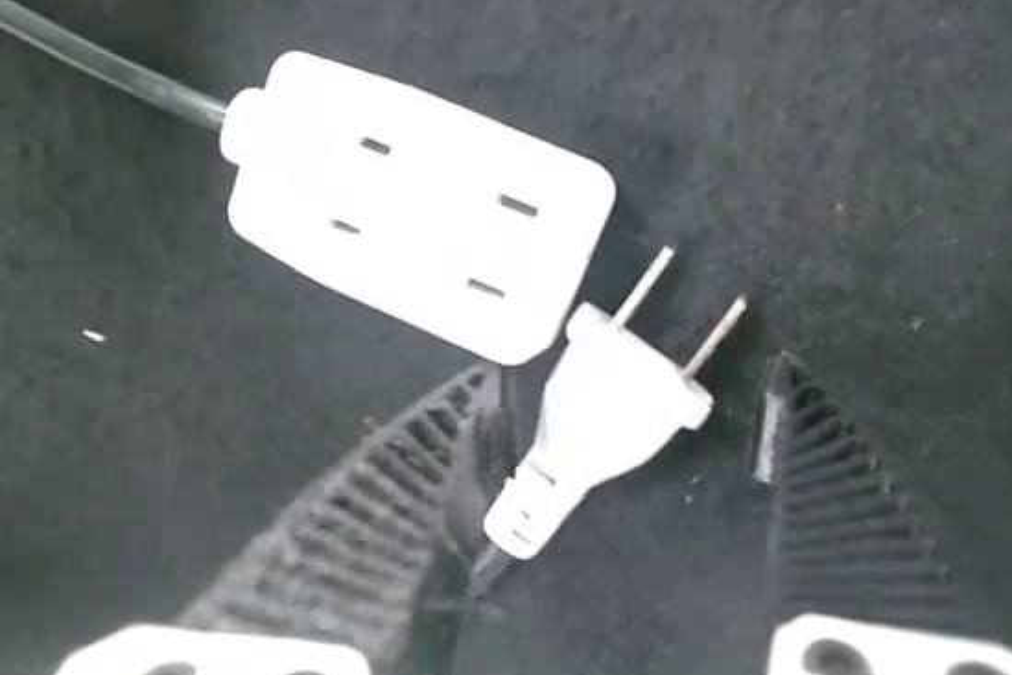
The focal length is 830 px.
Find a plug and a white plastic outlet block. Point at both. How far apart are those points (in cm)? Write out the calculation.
Plug: pixel (616, 401), depth: about 12.0 cm
White plastic outlet block: pixel (456, 224), depth: about 12.1 cm
Difference across the image: about 3.4 cm
Depth difference = 12.1 - 12.0 = 0.1 cm
Distance = sqrt(difference across the image^2 + depth difference^2) = sqrt(3.4^2 + 0.1^2) = 3.4 cm
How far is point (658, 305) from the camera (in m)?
0.13
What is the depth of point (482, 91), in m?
0.13
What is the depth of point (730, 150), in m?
0.12
